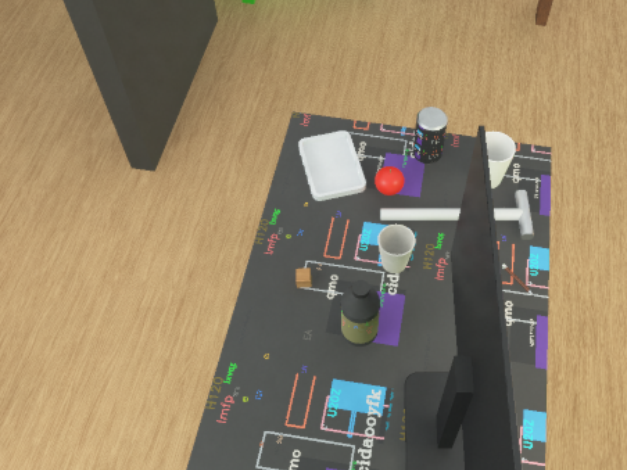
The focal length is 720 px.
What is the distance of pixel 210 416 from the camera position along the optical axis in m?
1.308

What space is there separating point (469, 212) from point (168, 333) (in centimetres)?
132.2

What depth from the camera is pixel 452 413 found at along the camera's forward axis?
1.094 m

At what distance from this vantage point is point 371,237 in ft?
4.888

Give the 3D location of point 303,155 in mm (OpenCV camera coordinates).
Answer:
(-22, -174, 1592)

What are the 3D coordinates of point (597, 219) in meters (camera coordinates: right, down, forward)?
(0.942, -0.049, 2.329)

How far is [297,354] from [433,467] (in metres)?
0.319

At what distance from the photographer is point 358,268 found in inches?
57.19

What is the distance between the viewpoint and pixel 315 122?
1.663m

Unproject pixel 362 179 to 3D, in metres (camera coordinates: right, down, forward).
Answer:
(0.106, -0.119, 1.551)

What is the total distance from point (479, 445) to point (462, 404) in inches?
3.48

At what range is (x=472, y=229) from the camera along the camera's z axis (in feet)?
3.468

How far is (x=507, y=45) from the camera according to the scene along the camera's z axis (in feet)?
9.127

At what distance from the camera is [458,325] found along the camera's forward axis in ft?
3.914

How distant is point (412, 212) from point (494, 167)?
194 mm

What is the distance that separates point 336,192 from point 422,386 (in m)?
0.456

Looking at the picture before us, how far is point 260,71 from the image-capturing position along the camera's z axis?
9.016 feet
